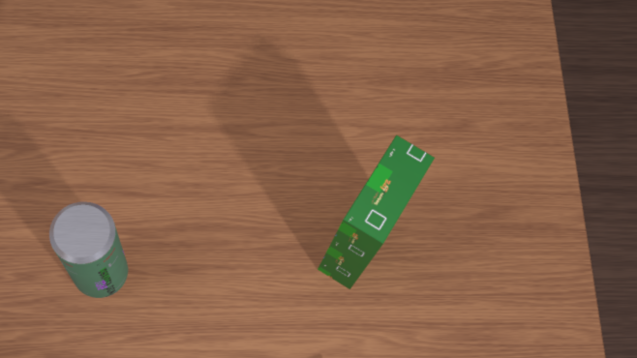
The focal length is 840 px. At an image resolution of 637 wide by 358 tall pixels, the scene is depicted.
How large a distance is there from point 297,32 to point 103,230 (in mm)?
351

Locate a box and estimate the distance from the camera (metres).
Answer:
[375, 211], 0.680 metres

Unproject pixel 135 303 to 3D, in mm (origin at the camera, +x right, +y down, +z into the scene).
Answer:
(-175, 119, 788)

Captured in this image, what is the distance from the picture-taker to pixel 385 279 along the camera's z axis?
0.83 meters

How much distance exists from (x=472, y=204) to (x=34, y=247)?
442 millimetres

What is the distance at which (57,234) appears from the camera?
0.67 metres

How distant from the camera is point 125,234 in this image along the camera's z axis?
2.660ft

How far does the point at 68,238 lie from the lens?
2.187 ft

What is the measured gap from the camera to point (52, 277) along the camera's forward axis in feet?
2.58

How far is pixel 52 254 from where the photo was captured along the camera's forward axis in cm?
79.4

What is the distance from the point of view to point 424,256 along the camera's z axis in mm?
843

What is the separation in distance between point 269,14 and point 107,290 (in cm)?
35.3

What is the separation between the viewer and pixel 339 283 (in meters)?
0.82

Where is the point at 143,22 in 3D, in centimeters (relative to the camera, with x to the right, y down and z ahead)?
(-18.8, -16.8, 89.6)

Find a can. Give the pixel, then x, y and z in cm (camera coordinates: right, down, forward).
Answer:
(89, 249), at (-18.5, 5.7, 66.6)
